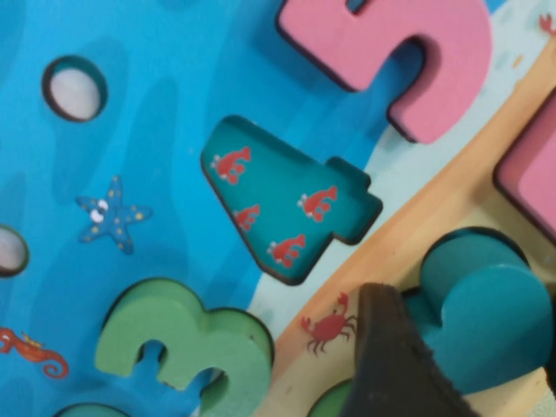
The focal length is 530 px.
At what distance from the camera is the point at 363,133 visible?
105 mm

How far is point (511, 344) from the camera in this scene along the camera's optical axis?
110mm

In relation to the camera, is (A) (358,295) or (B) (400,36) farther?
(A) (358,295)

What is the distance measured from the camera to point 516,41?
10.0cm

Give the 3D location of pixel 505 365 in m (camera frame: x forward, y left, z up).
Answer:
(0.112, -0.047, -0.032)

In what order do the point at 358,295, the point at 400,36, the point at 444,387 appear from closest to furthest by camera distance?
the point at 444,387 → the point at 400,36 → the point at 358,295

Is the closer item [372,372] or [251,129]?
[372,372]

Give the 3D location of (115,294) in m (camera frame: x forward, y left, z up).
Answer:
(0.115, 0.035, -0.018)

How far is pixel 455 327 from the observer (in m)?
0.107

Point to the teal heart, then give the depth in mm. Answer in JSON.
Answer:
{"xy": [486, 317], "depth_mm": 106}

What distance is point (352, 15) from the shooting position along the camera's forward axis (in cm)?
9.2

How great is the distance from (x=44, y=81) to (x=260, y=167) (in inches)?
1.75

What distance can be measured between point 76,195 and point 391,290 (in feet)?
0.221

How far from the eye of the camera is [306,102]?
0.103 meters

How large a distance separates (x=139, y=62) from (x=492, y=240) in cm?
7.9

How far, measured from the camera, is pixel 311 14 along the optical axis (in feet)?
0.302

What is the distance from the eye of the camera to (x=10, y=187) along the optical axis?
0.353ft
